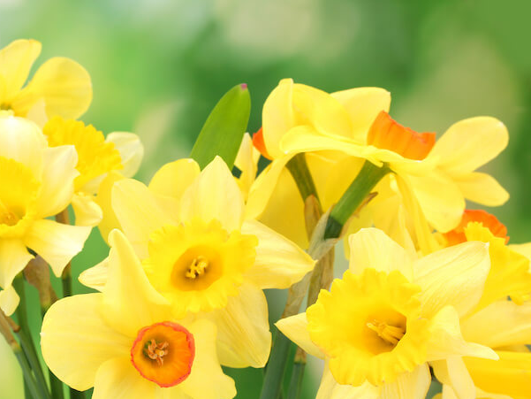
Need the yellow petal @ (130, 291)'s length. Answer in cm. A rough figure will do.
Somewhere around 3 cm.
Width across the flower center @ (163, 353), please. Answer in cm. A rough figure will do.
2 cm wide.
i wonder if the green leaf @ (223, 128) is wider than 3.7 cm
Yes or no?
no
